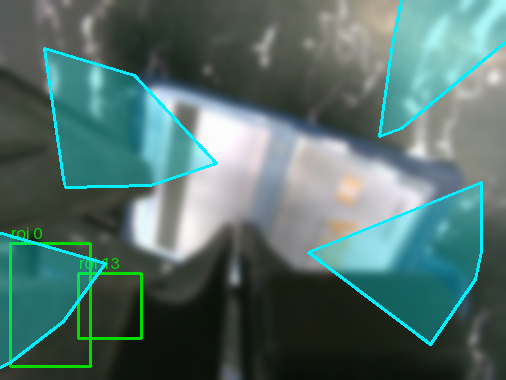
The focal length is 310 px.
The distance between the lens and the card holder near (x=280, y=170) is 14.5 centimetres.
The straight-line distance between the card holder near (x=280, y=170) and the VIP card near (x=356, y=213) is 3.9 centimetres.
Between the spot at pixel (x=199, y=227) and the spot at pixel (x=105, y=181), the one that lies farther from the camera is the spot at pixel (x=199, y=227).
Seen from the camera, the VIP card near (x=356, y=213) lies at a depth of 13.5 centimetres.
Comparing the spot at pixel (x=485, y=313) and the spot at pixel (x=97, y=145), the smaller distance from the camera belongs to the spot at pixel (x=97, y=145).
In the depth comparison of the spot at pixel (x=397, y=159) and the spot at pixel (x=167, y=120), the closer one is the spot at pixel (x=397, y=159).
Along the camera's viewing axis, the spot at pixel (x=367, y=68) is 13.0 centimetres out.
